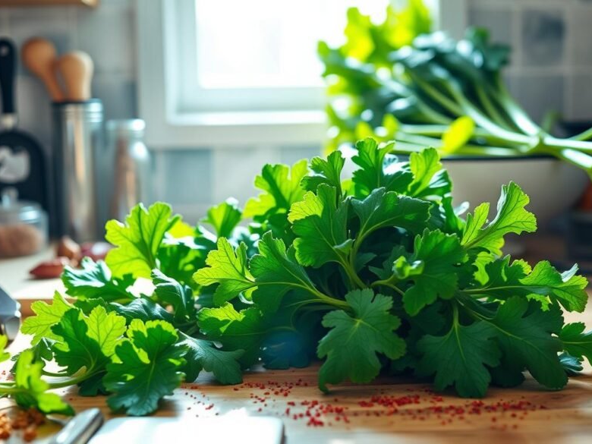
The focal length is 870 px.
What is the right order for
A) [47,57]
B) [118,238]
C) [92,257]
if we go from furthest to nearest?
[47,57], [92,257], [118,238]

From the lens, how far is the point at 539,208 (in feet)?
4.47

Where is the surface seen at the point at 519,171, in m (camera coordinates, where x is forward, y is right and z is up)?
(1.31, 0.34, 0.08)

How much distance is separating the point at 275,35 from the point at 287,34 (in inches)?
0.9

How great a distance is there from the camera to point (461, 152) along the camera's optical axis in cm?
133

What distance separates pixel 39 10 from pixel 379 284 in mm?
1140

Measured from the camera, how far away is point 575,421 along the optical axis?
0.72m

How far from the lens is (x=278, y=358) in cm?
87

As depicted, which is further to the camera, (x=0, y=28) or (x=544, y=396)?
(x=0, y=28)

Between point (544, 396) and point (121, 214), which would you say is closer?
point (544, 396)

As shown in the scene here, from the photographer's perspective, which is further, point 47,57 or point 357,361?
point 47,57

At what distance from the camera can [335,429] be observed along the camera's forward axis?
2.32 ft

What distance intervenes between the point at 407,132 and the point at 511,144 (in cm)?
17

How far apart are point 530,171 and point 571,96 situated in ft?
1.58

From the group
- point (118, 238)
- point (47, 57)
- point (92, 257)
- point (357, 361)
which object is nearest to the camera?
point (357, 361)

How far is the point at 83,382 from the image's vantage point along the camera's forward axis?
795 mm

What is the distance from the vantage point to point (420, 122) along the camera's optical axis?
1.54 metres

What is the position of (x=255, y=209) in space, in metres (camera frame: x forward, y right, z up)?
(0.92, -0.04, 0.01)

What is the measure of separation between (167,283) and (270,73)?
106 cm

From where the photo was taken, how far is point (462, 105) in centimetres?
147

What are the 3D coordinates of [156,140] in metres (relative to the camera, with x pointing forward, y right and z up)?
(1.68, -0.27, 0.16)

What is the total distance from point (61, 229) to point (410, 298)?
1.02 meters

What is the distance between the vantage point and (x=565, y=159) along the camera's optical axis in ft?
4.22
